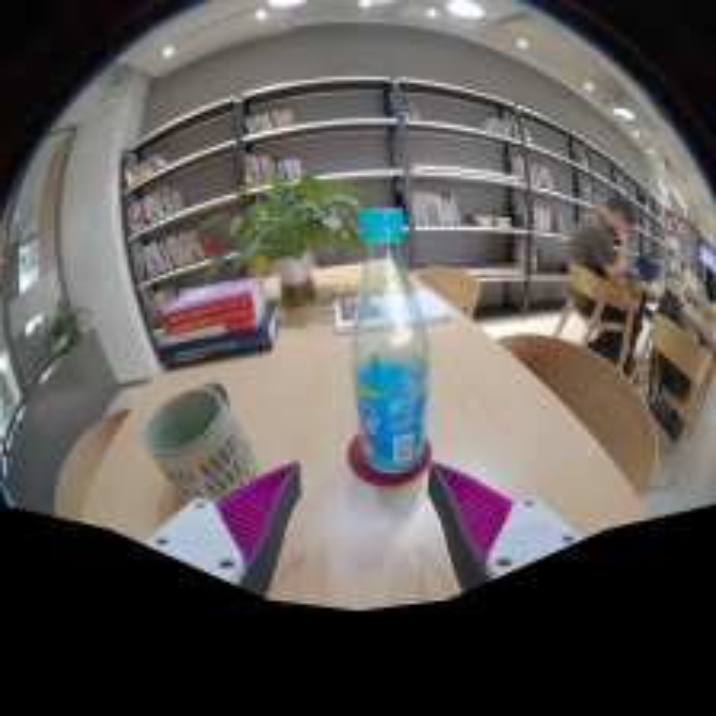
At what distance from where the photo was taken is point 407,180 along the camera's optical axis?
5.148 feet

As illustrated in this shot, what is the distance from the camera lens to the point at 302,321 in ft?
2.061

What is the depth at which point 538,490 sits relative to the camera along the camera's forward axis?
0.206 m

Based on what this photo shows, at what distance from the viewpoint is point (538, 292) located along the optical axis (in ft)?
8.333

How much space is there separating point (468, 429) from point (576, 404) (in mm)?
354

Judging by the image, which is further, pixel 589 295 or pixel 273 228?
pixel 589 295

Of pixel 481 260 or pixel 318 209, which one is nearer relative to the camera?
pixel 318 209

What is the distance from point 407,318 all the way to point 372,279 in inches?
1.39

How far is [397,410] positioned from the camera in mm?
210

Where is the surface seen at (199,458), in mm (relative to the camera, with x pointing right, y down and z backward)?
(-131, 84, -192)

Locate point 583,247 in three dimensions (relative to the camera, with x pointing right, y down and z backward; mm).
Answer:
(1277, -623, -1089)

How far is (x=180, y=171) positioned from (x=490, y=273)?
266.2cm

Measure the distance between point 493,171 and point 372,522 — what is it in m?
2.666

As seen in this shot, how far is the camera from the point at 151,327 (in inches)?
72.61

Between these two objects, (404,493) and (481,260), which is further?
(481,260)

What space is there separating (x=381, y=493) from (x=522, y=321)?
99.61 inches

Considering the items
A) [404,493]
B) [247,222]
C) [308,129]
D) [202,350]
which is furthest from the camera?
[308,129]

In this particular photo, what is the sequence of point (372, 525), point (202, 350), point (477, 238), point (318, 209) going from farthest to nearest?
1. point (477, 238)
2. point (318, 209)
3. point (202, 350)
4. point (372, 525)

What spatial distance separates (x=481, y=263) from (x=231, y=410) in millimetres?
2421

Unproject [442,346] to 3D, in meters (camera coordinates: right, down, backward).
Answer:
(0.143, -0.018, -0.465)

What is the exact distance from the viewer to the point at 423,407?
0.740ft

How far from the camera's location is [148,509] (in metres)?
0.209

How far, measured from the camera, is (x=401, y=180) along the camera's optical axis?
1820 millimetres
